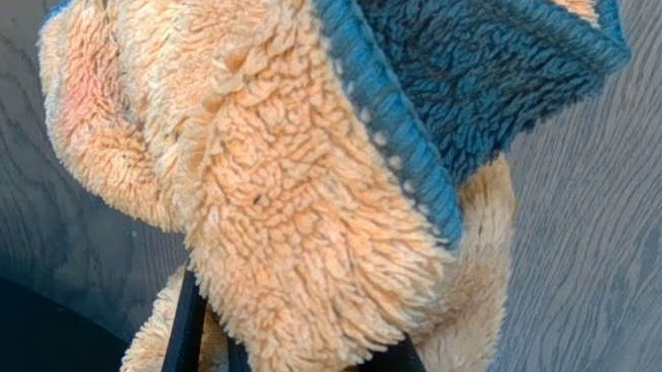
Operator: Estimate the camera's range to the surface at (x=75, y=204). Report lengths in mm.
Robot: approximately 448 millimetres
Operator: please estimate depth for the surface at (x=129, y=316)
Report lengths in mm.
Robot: approximately 517 millimetres
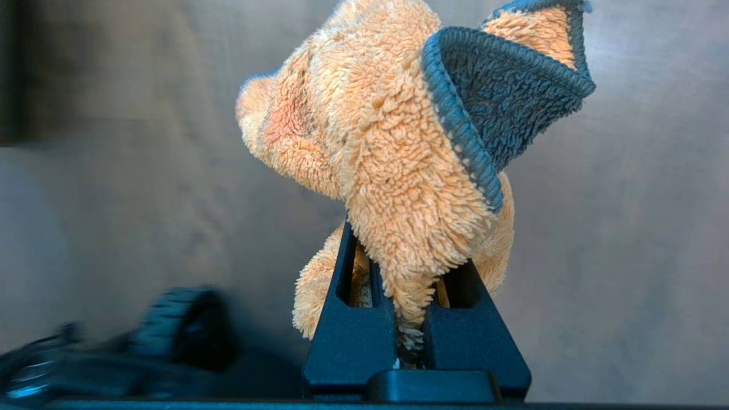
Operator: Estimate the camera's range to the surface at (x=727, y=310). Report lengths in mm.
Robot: approximately 422 millimetres
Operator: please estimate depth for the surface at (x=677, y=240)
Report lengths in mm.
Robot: approximately 407 millimetres
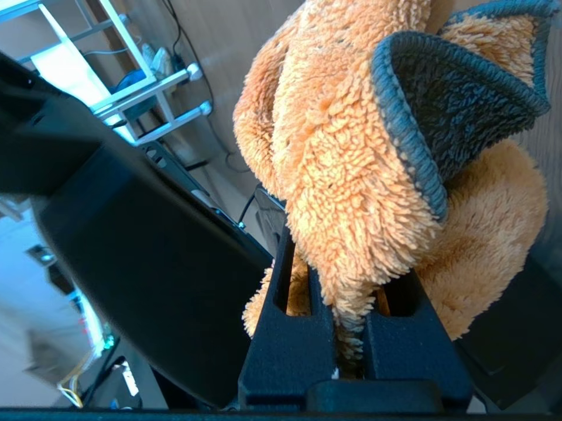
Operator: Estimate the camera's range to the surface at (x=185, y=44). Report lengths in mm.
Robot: approximately 1328 millimetres
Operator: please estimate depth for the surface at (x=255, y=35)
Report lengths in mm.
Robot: approximately 826 millimetres
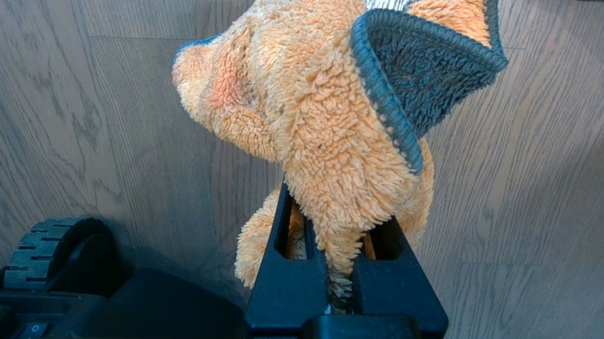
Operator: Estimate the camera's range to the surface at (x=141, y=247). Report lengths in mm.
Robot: approximately 502 millimetres
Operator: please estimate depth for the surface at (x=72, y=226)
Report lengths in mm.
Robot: approximately 414 millimetres
